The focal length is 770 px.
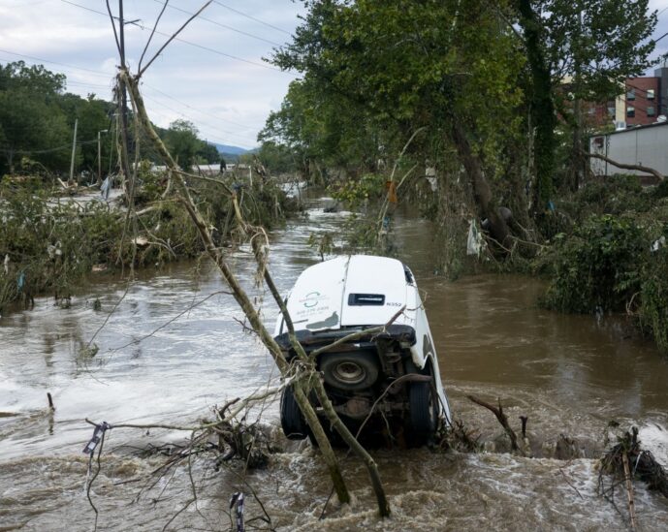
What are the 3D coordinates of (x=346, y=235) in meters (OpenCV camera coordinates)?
(0.29, -0.68, 17.61)

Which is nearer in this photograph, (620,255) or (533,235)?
(620,255)

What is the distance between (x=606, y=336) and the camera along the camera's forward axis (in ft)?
43.7

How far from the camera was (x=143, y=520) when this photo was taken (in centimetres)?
701

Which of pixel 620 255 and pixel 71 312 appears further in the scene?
pixel 71 312

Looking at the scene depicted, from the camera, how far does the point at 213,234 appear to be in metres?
26.0

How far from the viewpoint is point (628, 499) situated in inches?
263

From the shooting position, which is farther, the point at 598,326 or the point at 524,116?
the point at 524,116

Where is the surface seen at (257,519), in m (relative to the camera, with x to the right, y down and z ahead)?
(-0.66, 2.18, 6.66)

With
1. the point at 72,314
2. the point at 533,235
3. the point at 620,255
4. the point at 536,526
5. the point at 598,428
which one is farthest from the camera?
the point at 533,235

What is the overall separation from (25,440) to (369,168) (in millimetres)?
20813

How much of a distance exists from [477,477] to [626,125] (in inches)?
2449

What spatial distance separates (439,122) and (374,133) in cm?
280

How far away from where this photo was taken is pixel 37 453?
8770 mm

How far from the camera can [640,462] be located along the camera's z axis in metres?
7.14

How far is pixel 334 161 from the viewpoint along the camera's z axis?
4513 cm

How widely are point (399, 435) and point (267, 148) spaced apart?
223ft

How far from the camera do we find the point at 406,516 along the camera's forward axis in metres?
6.88

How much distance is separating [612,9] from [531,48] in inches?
136

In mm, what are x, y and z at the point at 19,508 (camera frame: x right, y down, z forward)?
(-2979, 2299, 7340)

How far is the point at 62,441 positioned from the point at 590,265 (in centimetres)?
942

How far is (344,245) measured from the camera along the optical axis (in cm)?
1792

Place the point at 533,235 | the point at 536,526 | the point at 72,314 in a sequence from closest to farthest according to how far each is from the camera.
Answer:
1. the point at 536,526
2. the point at 72,314
3. the point at 533,235
